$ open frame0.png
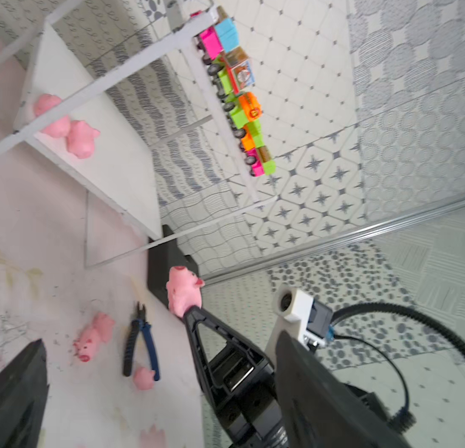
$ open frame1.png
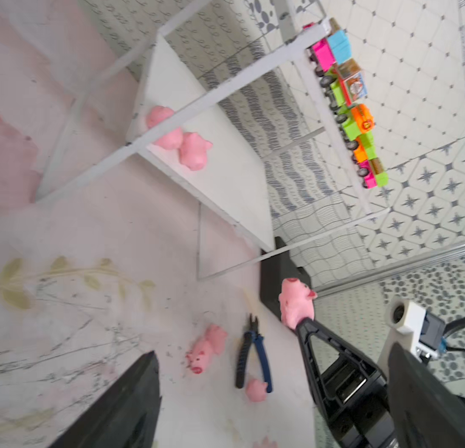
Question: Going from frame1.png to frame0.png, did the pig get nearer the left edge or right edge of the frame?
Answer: left edge

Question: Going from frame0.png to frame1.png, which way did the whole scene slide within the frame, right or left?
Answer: right

